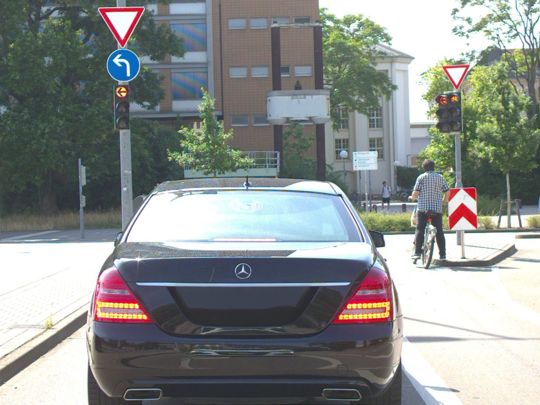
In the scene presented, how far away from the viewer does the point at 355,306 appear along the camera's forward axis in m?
6.07

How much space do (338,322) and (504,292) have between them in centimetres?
1022

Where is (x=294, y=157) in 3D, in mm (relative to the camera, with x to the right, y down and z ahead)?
(1500, -2761, 70994)

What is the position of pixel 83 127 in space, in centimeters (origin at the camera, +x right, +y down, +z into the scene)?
(-963, -388, 5986)

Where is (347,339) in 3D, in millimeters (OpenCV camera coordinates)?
(406, 716, 6077)

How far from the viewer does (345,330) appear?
6020 millimetres

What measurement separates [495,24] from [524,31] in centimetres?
285

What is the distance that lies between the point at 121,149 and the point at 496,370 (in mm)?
52171

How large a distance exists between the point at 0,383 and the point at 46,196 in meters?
63.6

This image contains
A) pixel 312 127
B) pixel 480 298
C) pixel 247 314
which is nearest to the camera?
pixel 247 314

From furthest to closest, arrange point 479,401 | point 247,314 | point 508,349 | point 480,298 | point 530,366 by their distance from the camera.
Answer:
point 480,298 → point 508,349 → point 530,366 → point 479,401 → point 247,314

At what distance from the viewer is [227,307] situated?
6080 mm

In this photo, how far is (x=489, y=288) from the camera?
16448mm

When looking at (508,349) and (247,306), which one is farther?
(508,349)

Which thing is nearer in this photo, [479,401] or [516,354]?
[479,401]

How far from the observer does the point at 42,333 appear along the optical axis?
35.0 feet

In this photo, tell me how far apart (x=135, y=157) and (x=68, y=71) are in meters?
5.57

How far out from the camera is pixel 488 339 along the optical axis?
11.3m

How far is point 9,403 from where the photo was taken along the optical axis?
789 cm

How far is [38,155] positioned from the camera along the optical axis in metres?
58.2

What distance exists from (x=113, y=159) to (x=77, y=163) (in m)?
1.92

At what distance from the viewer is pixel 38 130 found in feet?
191

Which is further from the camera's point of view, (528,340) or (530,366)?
(528,340)
